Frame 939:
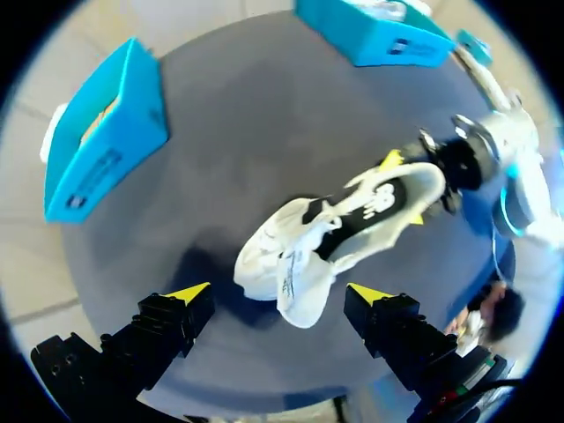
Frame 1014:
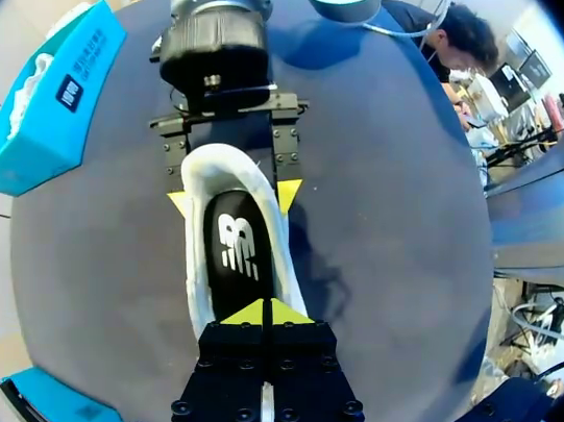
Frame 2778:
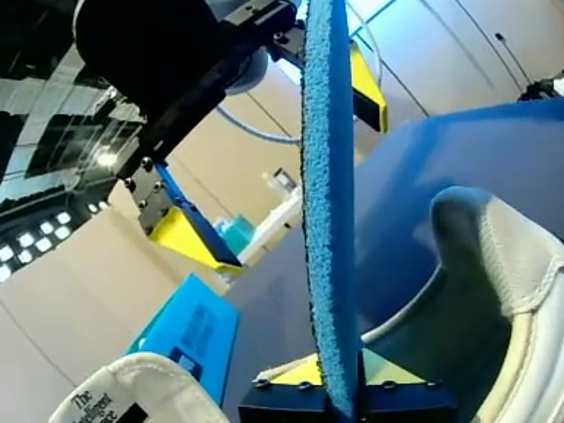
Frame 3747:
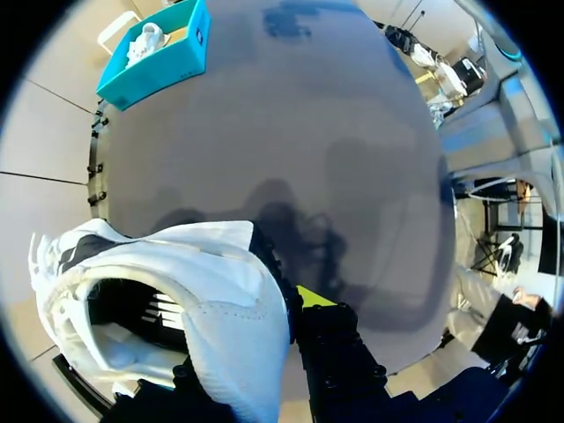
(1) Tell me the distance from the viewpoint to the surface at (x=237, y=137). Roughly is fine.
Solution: 36 centimeters.
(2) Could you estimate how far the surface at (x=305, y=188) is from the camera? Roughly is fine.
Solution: 36 centimeters.
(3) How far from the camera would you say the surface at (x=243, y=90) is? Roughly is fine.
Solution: 36 centimeters.
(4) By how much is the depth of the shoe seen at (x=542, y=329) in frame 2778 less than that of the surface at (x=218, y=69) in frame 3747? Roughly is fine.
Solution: 30 centimeters.
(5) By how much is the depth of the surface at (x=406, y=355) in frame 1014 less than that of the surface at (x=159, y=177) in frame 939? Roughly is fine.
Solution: 8 centimeters.
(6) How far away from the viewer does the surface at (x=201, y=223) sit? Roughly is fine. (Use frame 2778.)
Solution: 13 centimeters.
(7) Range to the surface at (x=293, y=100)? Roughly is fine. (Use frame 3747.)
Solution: 36 centimeters.
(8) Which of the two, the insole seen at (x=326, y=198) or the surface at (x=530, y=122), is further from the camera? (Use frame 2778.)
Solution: The surface at (x=530, y=122).
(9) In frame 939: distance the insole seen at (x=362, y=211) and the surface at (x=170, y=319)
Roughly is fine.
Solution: 24 centimeters.
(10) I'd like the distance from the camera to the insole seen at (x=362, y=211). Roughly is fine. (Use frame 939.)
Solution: 23 centimeters.
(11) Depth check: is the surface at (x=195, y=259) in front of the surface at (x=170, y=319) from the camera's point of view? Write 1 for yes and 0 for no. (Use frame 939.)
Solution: 0
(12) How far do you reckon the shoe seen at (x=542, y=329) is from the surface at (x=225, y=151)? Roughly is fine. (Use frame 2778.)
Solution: 232 centimeters.
